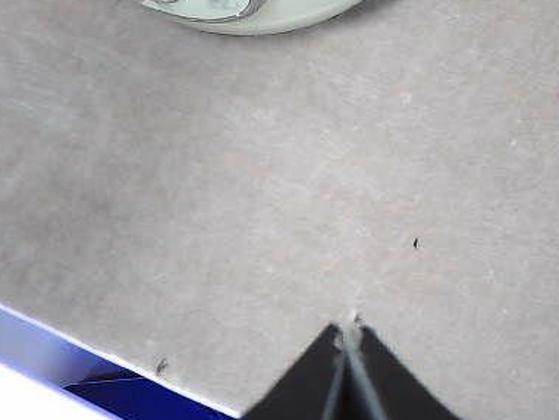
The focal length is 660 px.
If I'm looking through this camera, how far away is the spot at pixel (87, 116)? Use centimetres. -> 44.6
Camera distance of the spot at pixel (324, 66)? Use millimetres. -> 431
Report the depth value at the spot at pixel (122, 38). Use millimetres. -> 460
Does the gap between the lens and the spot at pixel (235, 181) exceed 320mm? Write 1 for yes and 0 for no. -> 1
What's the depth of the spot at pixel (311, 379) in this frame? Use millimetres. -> 102
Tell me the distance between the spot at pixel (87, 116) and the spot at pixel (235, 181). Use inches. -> 4.3
